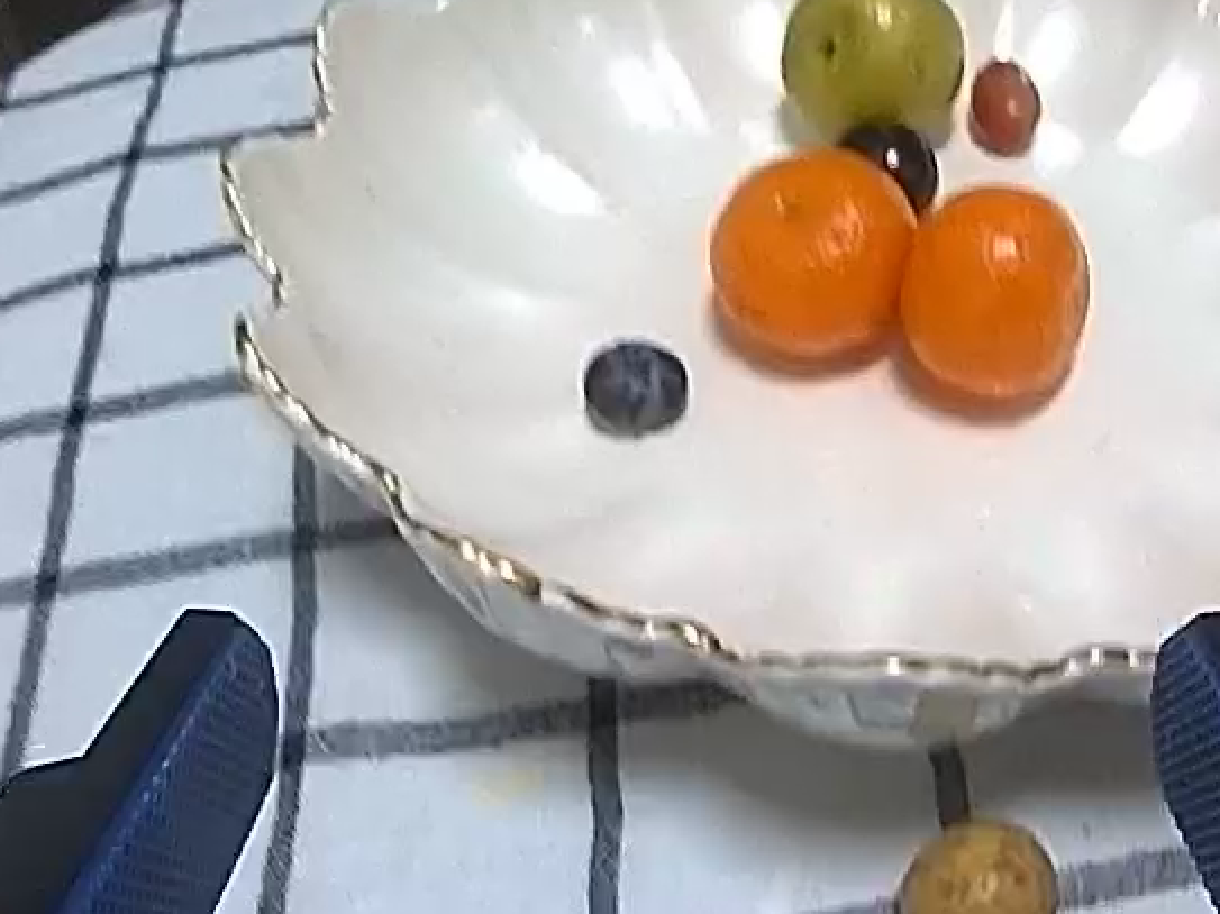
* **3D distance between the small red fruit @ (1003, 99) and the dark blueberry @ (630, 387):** 13.8 cm
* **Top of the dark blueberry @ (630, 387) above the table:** 1.7 cm
